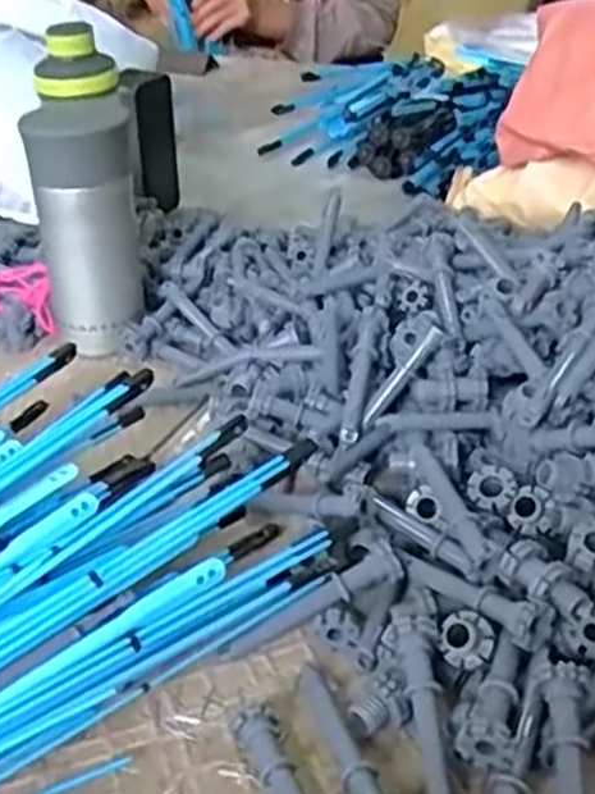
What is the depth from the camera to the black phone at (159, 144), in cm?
88.4
